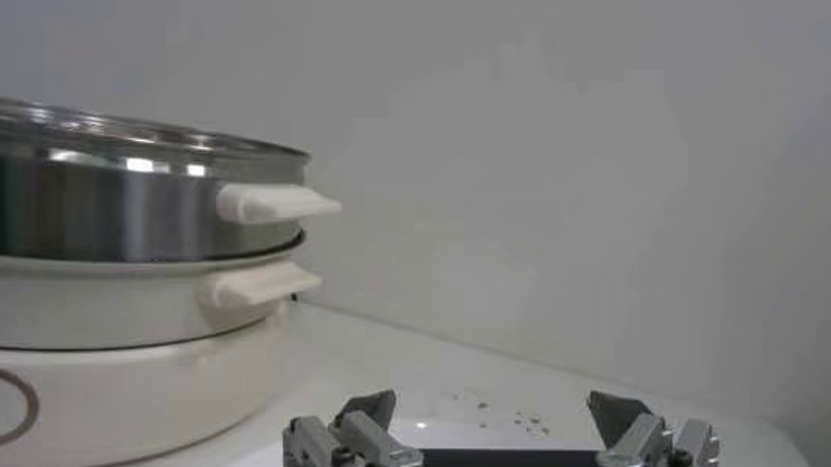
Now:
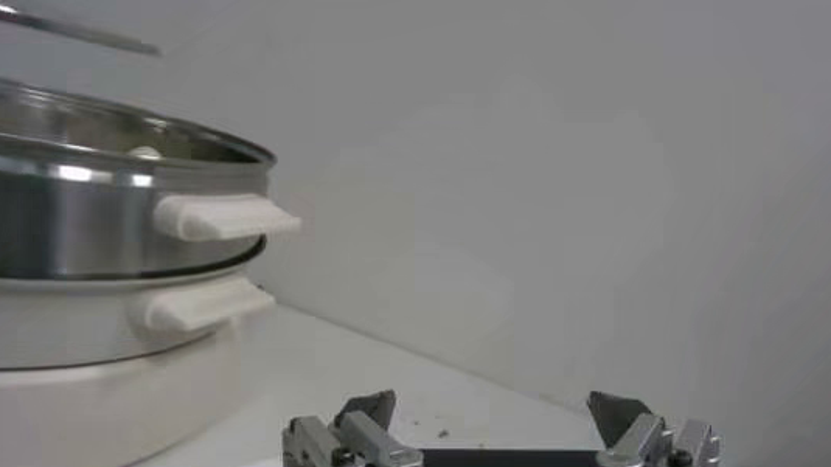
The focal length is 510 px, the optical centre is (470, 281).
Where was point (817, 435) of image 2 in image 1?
out of view
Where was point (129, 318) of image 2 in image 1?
[198, 299]
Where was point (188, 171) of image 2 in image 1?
[240, 161]
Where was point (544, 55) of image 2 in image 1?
[548, 44]
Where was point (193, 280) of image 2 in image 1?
[249, 263]
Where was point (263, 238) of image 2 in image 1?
[302, 230]
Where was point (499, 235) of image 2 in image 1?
[518, 219]
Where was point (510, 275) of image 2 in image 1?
[532, 257]
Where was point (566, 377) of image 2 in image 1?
[594, 351]
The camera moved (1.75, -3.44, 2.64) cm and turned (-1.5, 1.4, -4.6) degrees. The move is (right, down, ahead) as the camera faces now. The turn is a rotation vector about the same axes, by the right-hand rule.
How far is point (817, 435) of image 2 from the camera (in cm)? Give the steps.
Same point in image 1: out of view, so can't triangulate
Depth ≈ 57.6 cm
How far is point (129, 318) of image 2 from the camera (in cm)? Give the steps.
Same point in image 1: (198, 299)
Lens distortion: small
Without the rotation = (198, 299) rotated by (1.5, -1.4, 4.6) degrees = (182, 263)
Parallax in y = 263 − 318 = -55 px
Pixels from centre = 263 − 281 = -18 px
Depth = (focal length × move down − pixels from centre × move ahead) ÷ parallax = (510 × (-3.44) − (-18) × 2.64) ÷ (-55) = (-1754.4 − (-47.52)) ÷ (-55) = -1706.88 ÷ (-55) = 31.0 cm
